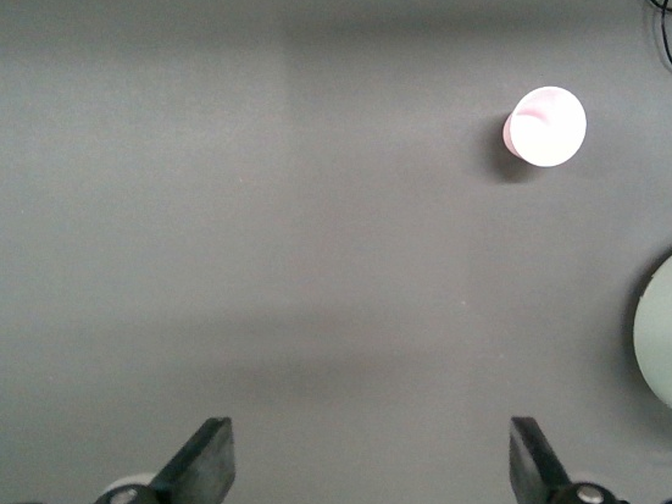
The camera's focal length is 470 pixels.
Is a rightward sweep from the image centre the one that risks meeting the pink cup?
yes

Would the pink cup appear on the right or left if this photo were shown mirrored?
left

